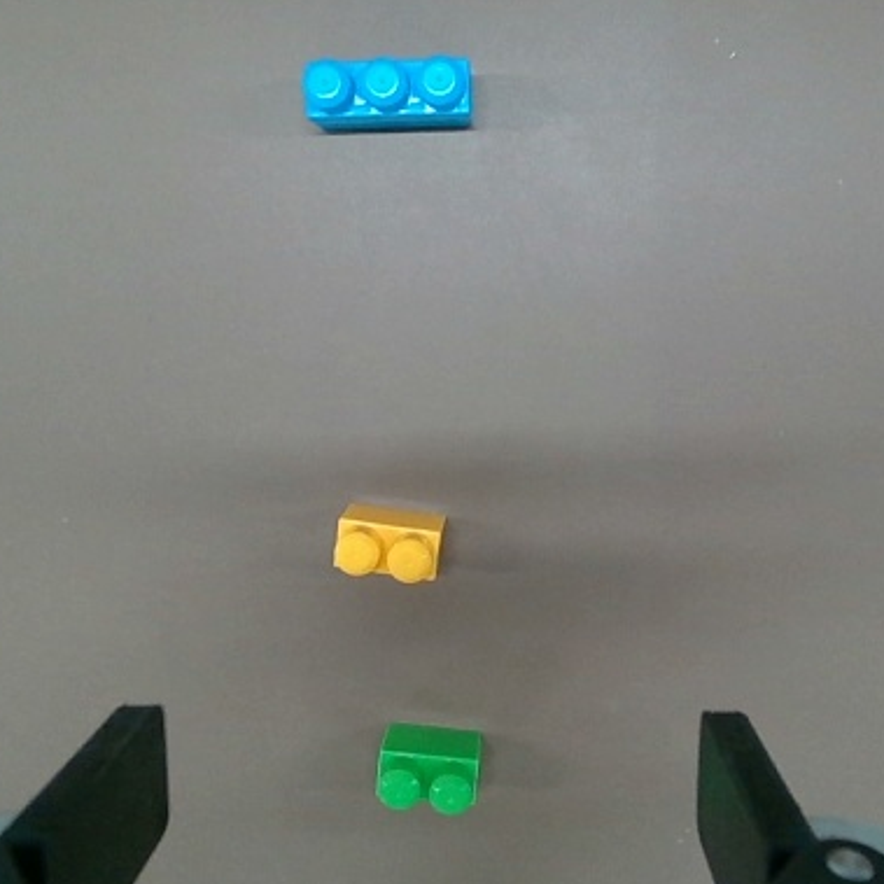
1. I'm curious how wide the green brick at <432, 766> is. Give it in centimeters. Reply in plain English.
The span of the green brick at <432, 766> from edge to edge is 6.4cm.
2. Need depth of the blue three-stud brick at <388, 92> from the camera. Give it in centimeters. Reply in plain English.
The blue three-stud brick at <388, 92> sits 51.0cm from the camera.
